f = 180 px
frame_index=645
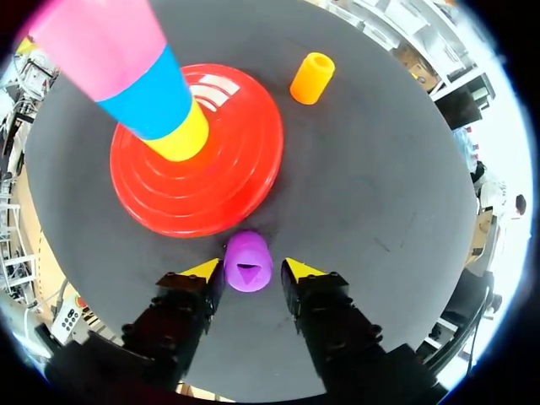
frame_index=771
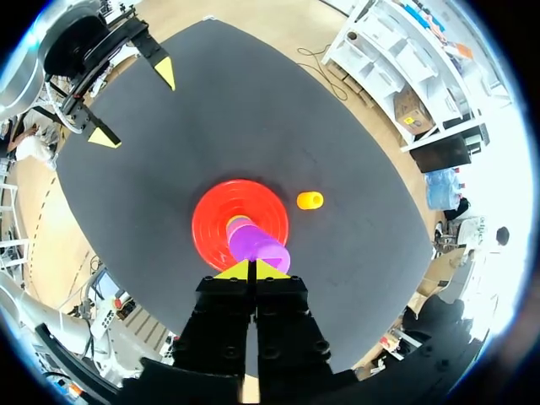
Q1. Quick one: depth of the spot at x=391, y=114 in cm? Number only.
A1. 105.2

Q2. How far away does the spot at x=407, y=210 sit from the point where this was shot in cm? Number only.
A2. 38.3

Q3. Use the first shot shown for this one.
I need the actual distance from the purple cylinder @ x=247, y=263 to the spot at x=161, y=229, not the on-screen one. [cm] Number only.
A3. 7.7

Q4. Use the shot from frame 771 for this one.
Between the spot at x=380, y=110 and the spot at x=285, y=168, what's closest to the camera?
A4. spot at x=285, y=168

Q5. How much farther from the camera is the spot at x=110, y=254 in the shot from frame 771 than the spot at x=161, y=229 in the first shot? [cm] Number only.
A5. 14.6

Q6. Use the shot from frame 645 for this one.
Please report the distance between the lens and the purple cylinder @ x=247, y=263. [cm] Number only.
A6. 10.2

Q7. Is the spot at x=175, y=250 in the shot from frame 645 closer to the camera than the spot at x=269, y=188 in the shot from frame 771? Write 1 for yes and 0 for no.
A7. 1

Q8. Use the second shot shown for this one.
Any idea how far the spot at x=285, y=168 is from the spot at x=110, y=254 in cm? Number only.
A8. 41.9

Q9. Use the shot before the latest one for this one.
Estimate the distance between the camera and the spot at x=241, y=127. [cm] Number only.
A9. 13.4

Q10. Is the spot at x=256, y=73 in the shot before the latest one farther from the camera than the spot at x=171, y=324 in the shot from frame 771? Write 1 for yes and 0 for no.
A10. 0

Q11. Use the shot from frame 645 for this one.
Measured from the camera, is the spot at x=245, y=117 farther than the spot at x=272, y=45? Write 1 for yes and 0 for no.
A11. 0

